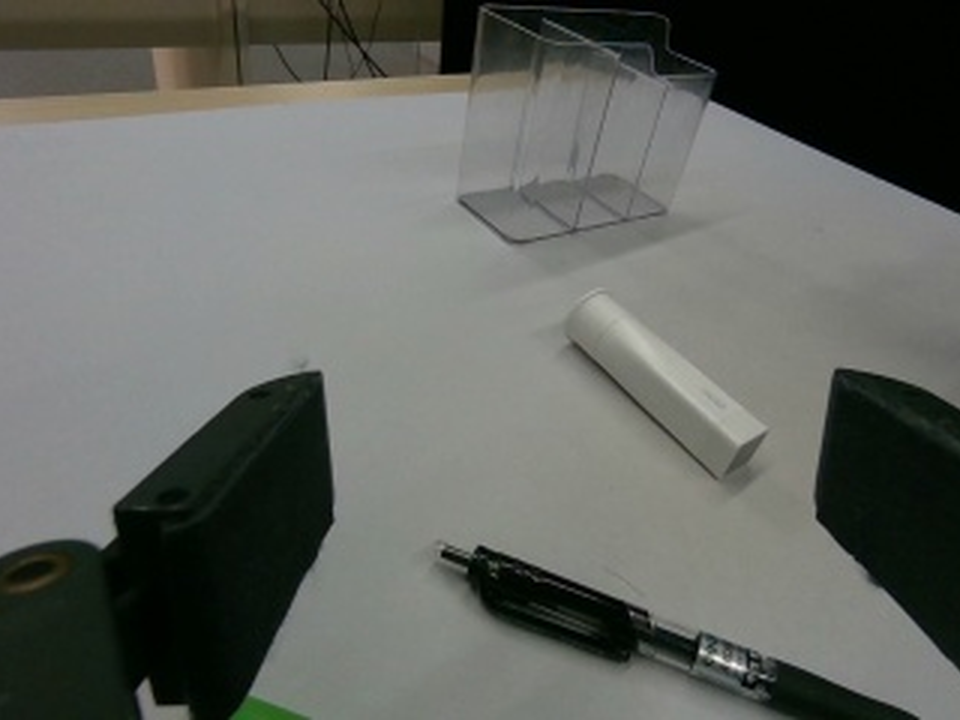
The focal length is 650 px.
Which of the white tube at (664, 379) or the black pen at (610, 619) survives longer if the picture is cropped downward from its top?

the black pen

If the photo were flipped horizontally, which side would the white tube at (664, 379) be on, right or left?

left

